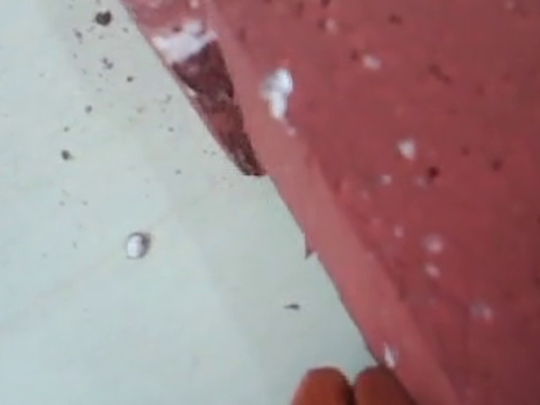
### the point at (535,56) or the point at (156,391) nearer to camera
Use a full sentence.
Of the point at (535,56) and the point at (156,391), the lower depth value goes to the point at (535,56).

